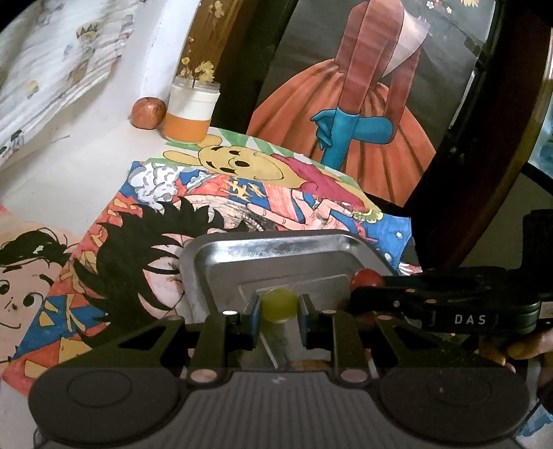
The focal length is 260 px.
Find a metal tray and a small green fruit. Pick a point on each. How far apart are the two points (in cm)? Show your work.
Metal tray: at (277, 247), depth ≈ 23.4 cm
Small green fruit: at (279, 305), depth ≈ 15.3 cm
Offset in the image plane ≈ 3.3 cm
Depth offset = 23.4 - 15.3 = 8.1 cm
Total distance = √(offset in the image plane² + depth offset²) = √(3.3² + 8.1²) = 8.7 cm
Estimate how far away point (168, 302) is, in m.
0.16
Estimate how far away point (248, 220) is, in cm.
25.9
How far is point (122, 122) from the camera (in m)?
0.37
